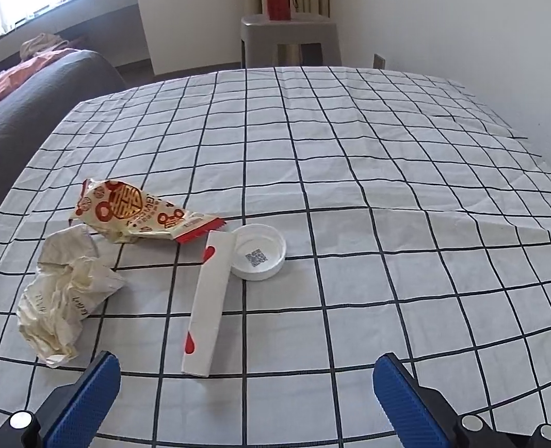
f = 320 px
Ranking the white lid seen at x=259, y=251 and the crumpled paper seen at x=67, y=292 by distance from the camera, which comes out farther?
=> white lid
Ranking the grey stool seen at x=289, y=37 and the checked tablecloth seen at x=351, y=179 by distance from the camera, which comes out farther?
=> grey stool
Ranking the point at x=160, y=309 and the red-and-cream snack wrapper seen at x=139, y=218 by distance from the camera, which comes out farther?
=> red-and-cream snack wrapper seen at x=139, y=218
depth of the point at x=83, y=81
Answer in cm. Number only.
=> 80.1
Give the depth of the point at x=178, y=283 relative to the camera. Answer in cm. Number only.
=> 19.6
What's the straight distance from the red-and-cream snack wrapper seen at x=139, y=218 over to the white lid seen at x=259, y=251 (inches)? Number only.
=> 3.6
